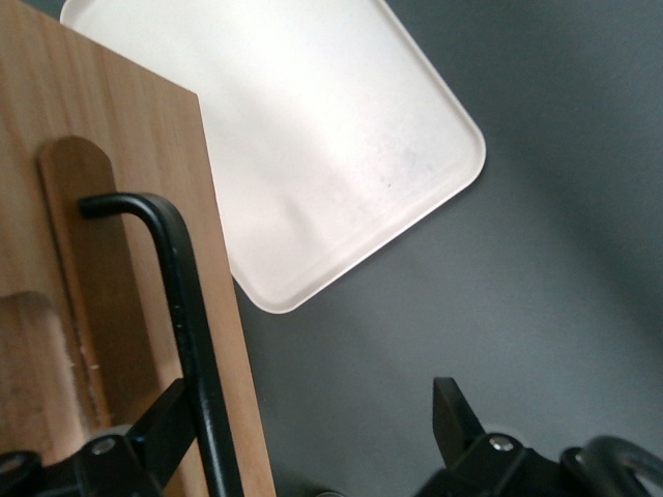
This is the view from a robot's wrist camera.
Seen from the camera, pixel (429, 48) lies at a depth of 0.35 m.
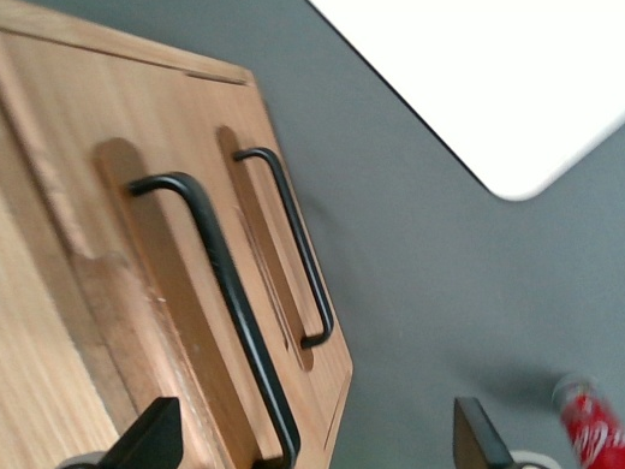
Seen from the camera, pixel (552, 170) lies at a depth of 0.43 m.
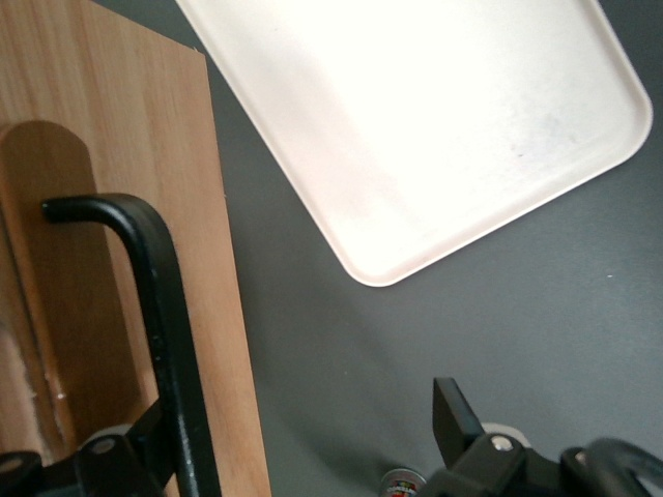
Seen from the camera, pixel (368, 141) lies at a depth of 0.35 m.
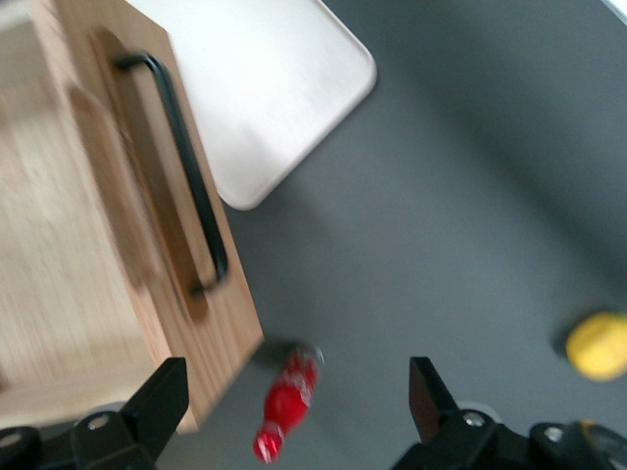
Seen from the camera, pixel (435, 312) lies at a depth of 0.51 m.
